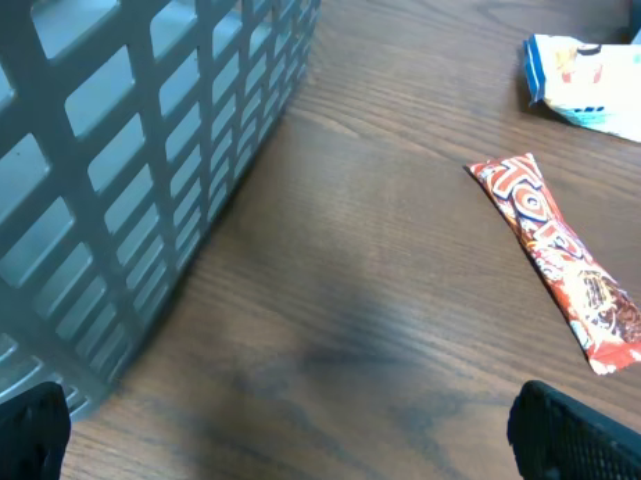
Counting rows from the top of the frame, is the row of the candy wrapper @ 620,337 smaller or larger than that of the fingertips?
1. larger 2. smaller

2

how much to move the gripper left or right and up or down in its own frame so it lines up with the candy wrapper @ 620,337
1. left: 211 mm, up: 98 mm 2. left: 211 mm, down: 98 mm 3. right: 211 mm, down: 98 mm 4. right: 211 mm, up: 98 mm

3

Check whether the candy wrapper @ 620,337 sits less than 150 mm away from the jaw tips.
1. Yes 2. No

2

